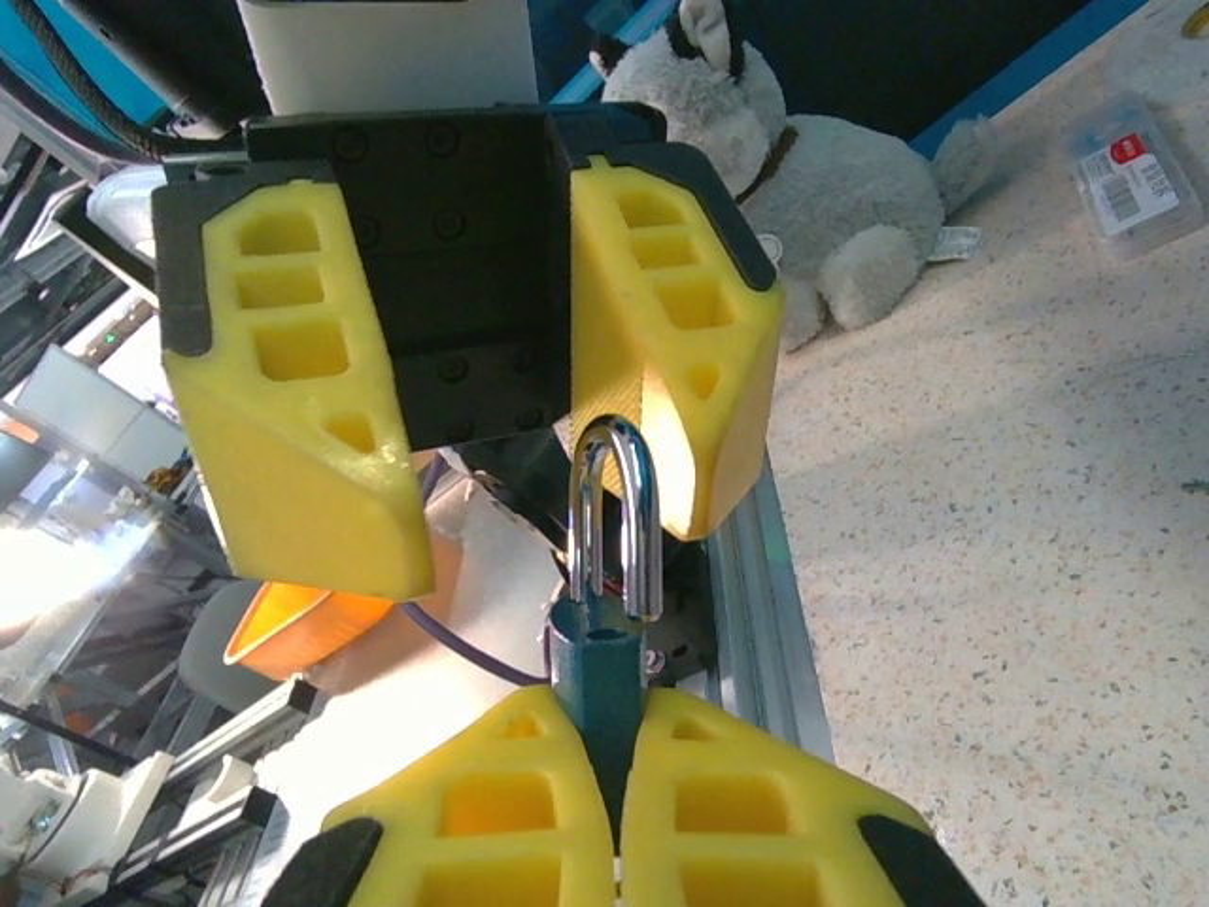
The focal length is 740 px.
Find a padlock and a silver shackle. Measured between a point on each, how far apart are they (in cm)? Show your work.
Padlock: at (597, 656), depth ~ 8.1 cm
Silver shackle: at (611, 435), depth ~ 9.3 cm
Offset across the image ~ 2.5 cm
Depth offset = 9.3 - 8.1 = 1.2 cm
Total distance = sqrt(offset across the image**2 + depth offset**2) = sqrt(2.5**2 + 1.2**2) = 2.8 cm
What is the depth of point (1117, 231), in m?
0.36
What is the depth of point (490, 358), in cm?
15.7
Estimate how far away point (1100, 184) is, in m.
0.39
